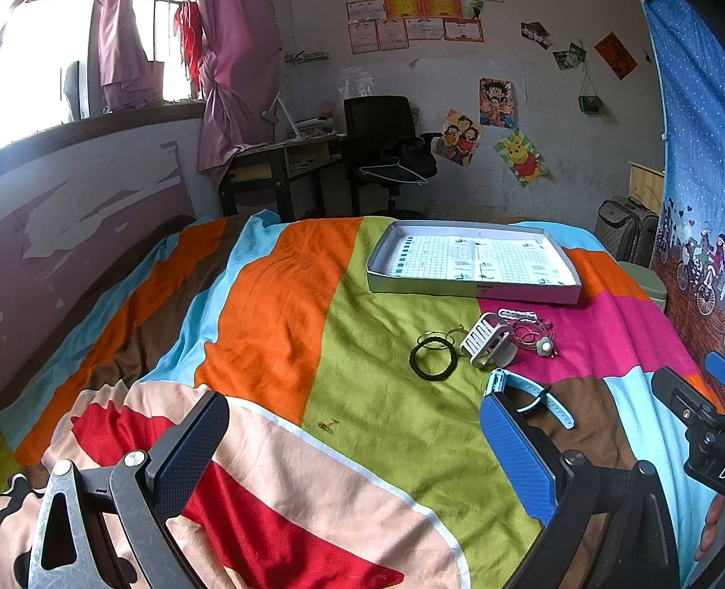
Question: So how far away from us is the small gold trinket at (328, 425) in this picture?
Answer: 26.0 centimetres.

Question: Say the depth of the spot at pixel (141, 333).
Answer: 54.0 centimetres.

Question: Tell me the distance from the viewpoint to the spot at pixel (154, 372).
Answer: 42.2 centimetres.

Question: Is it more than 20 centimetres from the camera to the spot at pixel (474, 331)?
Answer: Yep.

